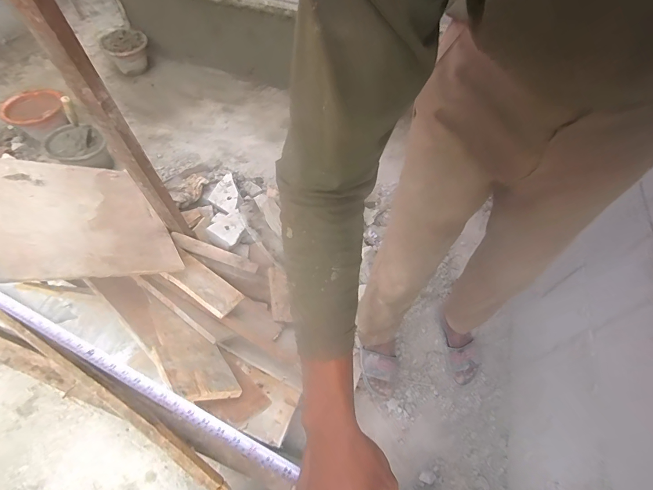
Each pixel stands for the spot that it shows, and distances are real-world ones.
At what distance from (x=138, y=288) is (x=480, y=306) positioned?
0.995 meters

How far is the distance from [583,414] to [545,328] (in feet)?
0.831

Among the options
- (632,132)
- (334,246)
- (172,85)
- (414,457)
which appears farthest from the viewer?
(172,85)

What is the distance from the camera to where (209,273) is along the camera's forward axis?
1.060 meters

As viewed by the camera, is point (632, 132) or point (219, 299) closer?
point (632, 132)

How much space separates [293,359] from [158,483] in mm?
529

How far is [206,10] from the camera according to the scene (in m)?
1.859

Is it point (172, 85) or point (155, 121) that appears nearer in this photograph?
point (155, 121)

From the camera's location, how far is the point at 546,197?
0.582m

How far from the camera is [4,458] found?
3.292 feet

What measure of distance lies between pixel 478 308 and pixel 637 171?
0.511 meters

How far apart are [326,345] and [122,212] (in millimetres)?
1042

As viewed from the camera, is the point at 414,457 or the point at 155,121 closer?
the point at 414,457

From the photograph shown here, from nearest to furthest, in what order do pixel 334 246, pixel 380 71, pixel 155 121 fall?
1. pixel 380 71
2. pixel 334 246
3. pixel 155 121

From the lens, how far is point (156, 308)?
0.937m

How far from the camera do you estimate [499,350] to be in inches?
45.87

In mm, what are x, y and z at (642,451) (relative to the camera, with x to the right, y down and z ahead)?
(537, 352, 573)

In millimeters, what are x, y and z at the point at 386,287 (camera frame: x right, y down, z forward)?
(133, 93, 746)

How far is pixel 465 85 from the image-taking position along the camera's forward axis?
46.4 cm

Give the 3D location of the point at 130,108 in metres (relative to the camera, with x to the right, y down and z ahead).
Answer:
(-1.107, -0.773, 1.910)

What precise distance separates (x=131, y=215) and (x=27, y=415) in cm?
71.1

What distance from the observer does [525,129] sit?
0.478 meters

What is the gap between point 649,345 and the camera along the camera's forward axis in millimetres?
636
